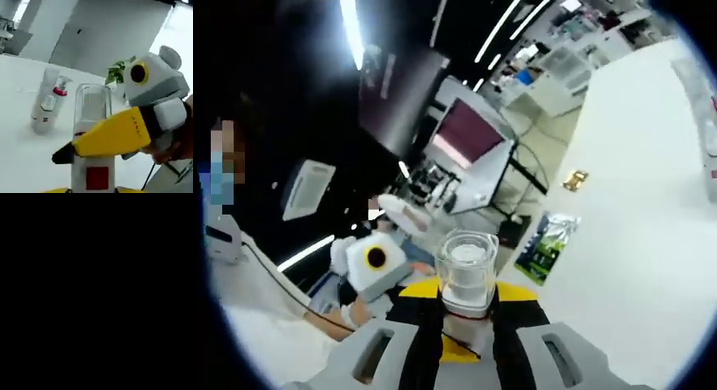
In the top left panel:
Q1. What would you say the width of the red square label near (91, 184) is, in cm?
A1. 1.5 cm

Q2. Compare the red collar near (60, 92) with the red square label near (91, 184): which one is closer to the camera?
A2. The red square label

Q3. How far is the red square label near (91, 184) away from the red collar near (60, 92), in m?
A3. 0.362 m

